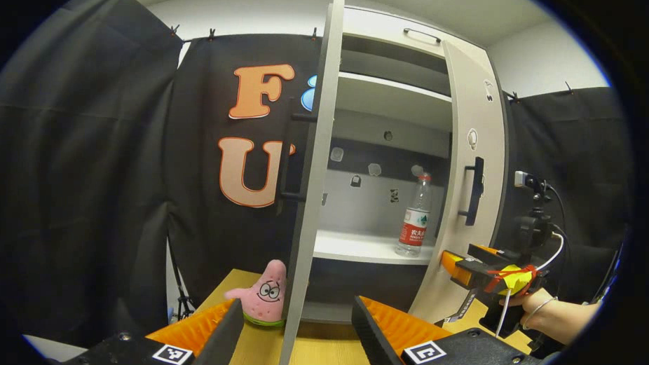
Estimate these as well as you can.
| the spot at 123,270 z distance from camera | 551 millimetres |
| the cabinet at pixel 389,99 z distance from camera | 583 millimetres |
| the spot at 262,287 z distance from camera | 562 millimetres |
| the spot at 134,320 z distance from camera | 519 millimetres |
| the pink star-shaped plush toy at pixel 264,291 z distance from camera | 554 millimetres |
| the spot at 301,301 z distance from camera | 210 millimetres |
| the pink star-shaped plush toy at pixel 264,291 / the cabinet at pixel 389,99 distance | 718 millimetres |
| the spot at 262,287–the spot at 134,320 distance | 726 millimetres |
